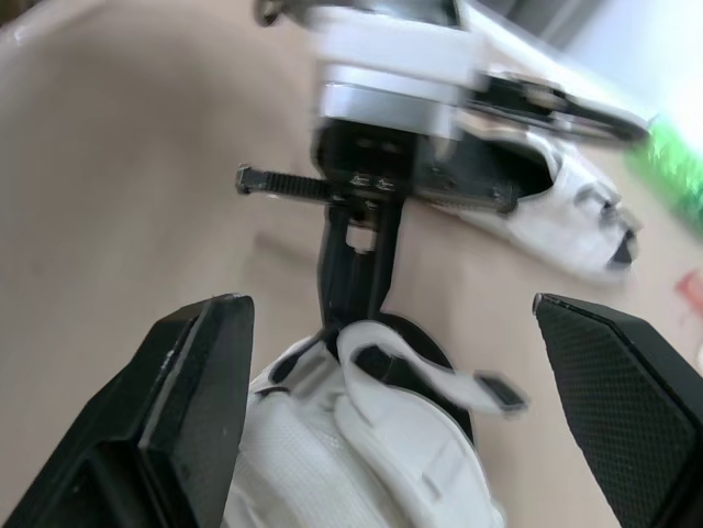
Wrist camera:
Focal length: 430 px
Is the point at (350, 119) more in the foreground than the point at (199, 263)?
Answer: yes
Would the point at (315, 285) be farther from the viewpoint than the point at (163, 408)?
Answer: yes
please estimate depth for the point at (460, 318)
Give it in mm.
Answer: ~252 mm
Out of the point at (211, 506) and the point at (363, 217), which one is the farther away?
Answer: the point at (363, 217)
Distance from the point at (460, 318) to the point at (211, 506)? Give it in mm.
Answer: ~204 mm
